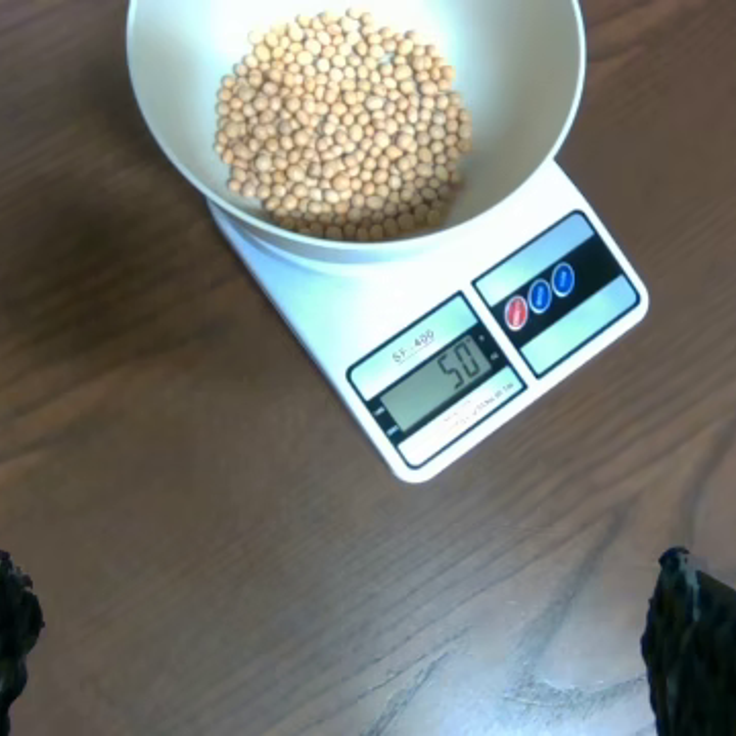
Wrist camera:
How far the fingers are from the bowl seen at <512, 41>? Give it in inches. Approximately 10.3 inches
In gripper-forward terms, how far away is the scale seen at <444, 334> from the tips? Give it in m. Approximately 0.211 meters
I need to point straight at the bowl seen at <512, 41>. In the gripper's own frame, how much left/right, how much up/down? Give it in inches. Right 2.8 inches / up 2.9 inches
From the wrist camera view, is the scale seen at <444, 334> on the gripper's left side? No
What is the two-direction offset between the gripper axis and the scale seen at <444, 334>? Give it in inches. Right 1.8 inches / down 1.9 inches
